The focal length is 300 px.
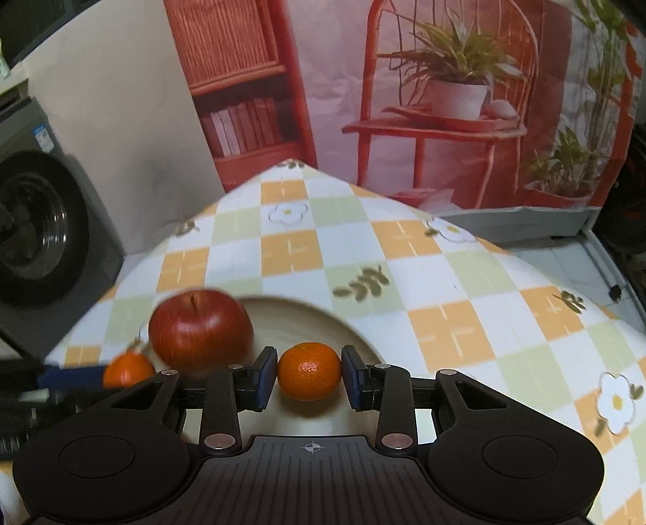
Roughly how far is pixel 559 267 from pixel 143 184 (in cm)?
149.0

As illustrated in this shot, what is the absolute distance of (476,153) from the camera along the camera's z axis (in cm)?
57.4

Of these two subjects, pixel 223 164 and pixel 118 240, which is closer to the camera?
pixel 223 164

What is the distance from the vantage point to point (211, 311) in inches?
6.74

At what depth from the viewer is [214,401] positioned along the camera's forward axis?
7.7 centimetres

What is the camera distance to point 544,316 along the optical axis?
0.197 meters

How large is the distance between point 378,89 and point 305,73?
5.69 inches

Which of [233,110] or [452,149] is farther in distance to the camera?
[452,149]

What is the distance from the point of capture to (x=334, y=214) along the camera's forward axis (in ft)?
1.014

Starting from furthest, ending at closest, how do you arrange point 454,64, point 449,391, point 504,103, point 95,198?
point 95,198 → point 504,103 → point 454,64 → point 449,391

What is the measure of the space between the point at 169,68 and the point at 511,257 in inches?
35.45

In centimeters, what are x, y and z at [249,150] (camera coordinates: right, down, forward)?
(-12.1, -26.5, 55.6)

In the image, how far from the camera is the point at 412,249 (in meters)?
0.264

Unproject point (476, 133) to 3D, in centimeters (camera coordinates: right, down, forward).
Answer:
(37.1, -33.1, 53.6)

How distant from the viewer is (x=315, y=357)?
141 mm

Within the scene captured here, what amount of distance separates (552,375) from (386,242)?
19.0cm

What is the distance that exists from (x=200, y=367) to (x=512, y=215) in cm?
89.6

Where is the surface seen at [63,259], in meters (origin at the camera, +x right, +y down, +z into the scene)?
(-0.795, -0.074, 0.734)

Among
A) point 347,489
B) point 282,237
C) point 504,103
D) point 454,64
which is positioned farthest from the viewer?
point 504,103

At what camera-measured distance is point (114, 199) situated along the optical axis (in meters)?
0.927

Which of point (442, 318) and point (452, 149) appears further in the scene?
point (452, 149)

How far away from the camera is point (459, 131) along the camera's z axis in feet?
1.770

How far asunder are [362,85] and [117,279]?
3.707 feet
